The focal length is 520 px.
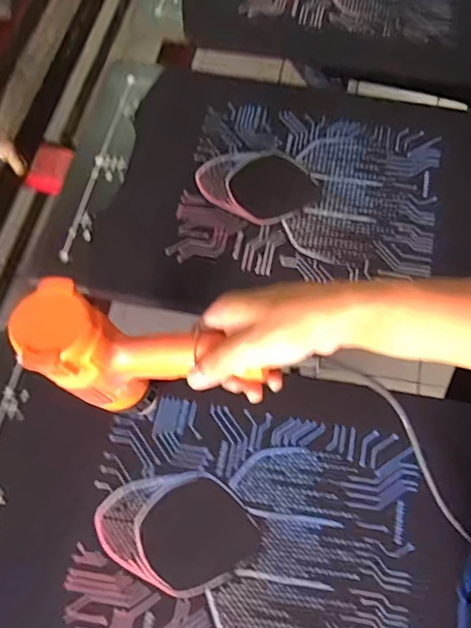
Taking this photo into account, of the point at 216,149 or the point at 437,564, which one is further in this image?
the point at 216,149

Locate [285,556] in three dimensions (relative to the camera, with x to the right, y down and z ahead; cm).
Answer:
(5.4, 25.6, 51.0)

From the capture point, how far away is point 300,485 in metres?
0.542

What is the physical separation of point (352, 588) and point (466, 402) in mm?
256

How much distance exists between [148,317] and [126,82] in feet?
1.357

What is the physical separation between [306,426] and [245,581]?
6.94 inches

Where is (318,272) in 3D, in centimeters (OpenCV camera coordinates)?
(11.2, -4.8, 67.1)

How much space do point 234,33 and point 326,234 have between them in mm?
432

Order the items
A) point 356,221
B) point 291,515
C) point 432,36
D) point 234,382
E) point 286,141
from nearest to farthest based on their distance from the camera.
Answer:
1. point 234,382
2. point 291,515
3. point 356,221
4. point 286,141
5. point 432,36

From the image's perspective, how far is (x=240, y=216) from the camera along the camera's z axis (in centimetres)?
73.0

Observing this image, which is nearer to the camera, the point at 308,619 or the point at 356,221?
the point at 308,619

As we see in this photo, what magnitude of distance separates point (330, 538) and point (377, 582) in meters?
0.064

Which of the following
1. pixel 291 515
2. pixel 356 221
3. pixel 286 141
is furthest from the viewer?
pixel 286 141

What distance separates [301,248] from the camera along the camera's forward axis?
698 millimetres

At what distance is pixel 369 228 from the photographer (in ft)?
2.327

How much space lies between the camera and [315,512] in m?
0.526

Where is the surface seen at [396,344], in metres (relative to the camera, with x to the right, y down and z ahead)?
(0.126, 0.025, 0.384)

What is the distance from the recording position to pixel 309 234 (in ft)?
2.315

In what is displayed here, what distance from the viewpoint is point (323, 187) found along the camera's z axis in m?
0.752

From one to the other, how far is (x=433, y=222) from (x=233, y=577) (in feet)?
1.703

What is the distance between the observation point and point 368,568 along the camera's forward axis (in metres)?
0.495

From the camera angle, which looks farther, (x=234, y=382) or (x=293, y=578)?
(x=293, y=578)

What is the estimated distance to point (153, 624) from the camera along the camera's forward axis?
1.604ft
